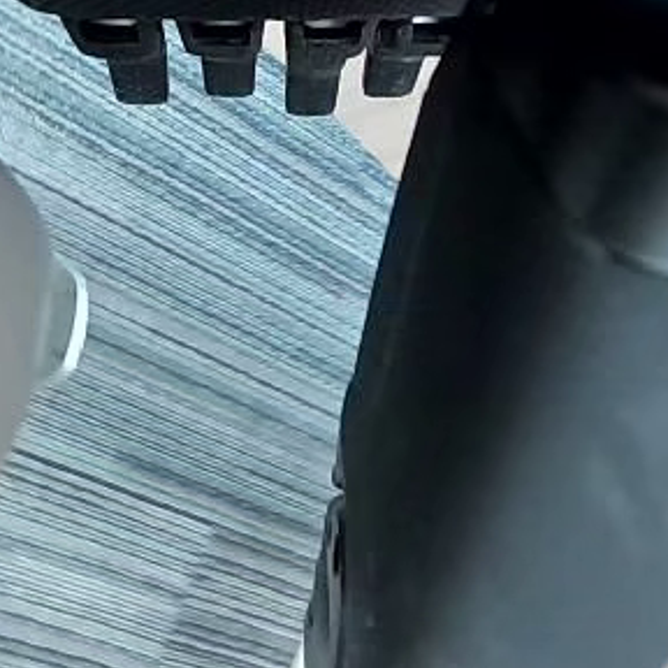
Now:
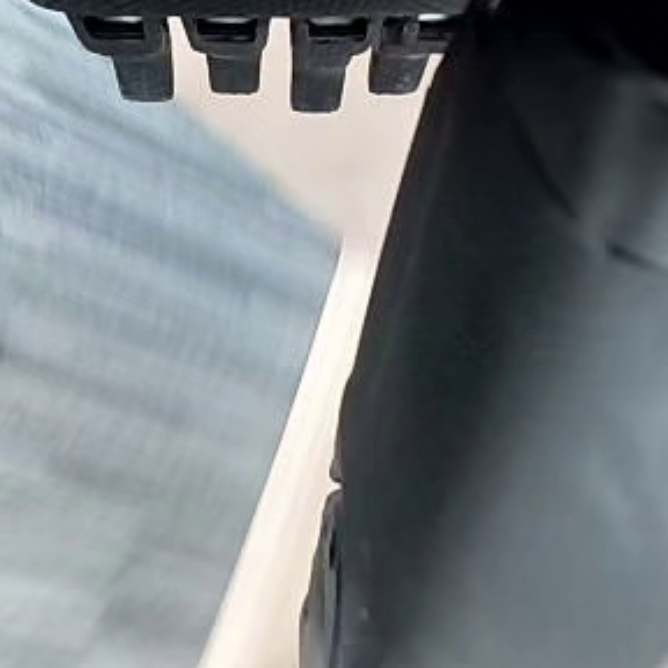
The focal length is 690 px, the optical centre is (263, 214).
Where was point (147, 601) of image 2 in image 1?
[214, 624]
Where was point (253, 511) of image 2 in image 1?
hidden
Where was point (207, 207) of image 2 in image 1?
[302, 186]
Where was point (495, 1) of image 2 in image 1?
on the gripper
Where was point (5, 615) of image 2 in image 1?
[60, 624]
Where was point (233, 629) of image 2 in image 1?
hidden
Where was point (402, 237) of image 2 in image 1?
on the gripper
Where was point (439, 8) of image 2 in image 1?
on the gripper
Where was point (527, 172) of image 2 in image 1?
on the gripper
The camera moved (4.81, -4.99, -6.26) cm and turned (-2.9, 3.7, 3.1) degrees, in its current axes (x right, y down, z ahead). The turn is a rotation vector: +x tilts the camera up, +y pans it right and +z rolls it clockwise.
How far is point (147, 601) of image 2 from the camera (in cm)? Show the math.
Same point in image 1: (214, 624)
Lens distortion: small
With the camera's turn undone = (214, 624) rotated by (2.9, -3.7, -3.1) degrees = (192, 583)
Shift in x = 192 - 147 = 45 px
Pixels from centre = 192 - 263 = -71 px
Depth = (focal length * move right - pixels from centre * move ahead) / shift = (690 * 4.81 - (-71) * (-6.26)) / 45 = (3318.9 - 444.46) / 45 = 2874.44 / 45 = 63.9 cm
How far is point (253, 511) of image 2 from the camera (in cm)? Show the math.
Same point in image 1: hidden, so can't triangulate
Depth ≈ 68.3 cm
